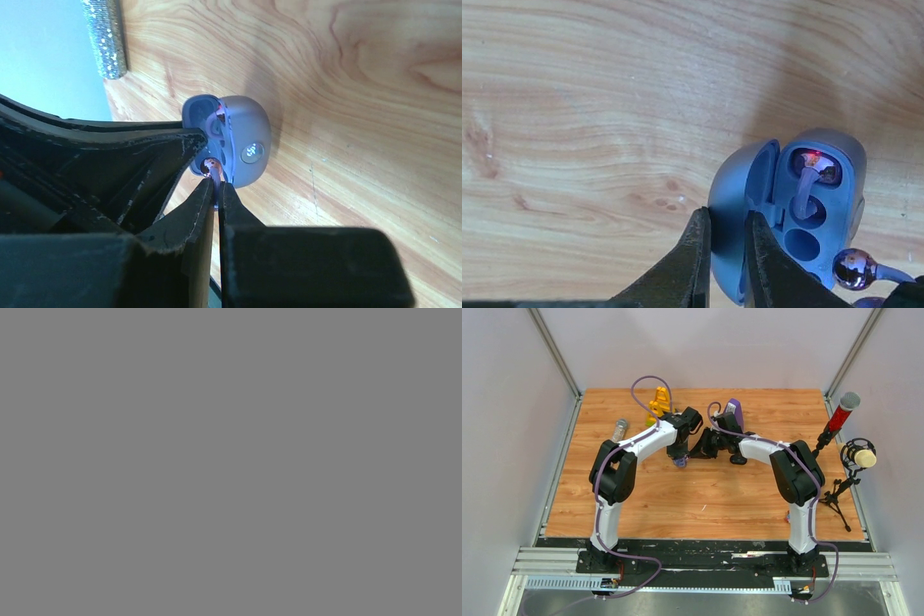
Input: In this wrist-cam shot, is the grey-blue oval plastic charging case at <826, 188> right of the fingers?
Output: Yes
